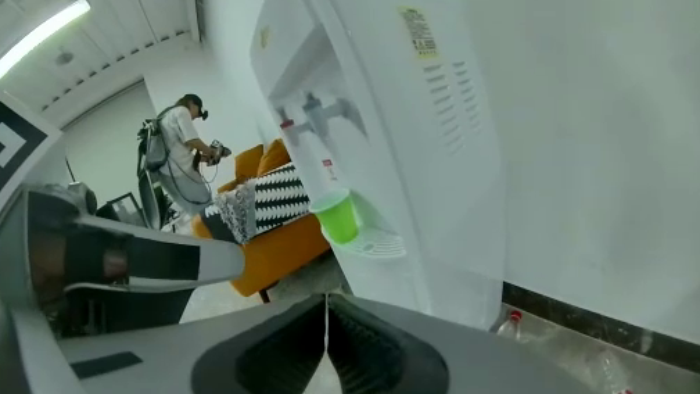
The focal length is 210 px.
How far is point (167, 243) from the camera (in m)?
0.092
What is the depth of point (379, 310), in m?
0.089
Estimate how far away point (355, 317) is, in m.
0.083
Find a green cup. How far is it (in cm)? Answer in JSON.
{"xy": [331, 210], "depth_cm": 31.3}
